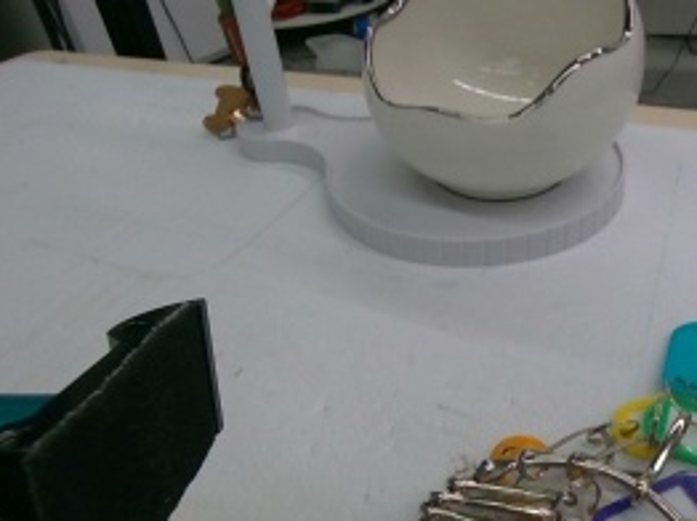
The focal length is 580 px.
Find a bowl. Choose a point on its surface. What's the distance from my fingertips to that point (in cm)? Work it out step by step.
Where the fingertips would meet: pixel (473, 330), depth: about 11.2 cm
Bowl: pixel (504, 70), depth: about 32.2 cm
Forward = object depth - fingertip depth = 32.2 - 11.2 = 21.0 cm
Right of the fingertips: about 3.4 cm
Down from the fingertips: about -13.3 cm
Distance = sqrt(forward^2 + right^2 + down^2) = sqrt(21.0^2 + 3.4^2 + (-13.3)^2) = 25.1 cm
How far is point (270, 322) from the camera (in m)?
0.257
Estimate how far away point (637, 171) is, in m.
0.335
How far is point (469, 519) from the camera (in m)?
0.169
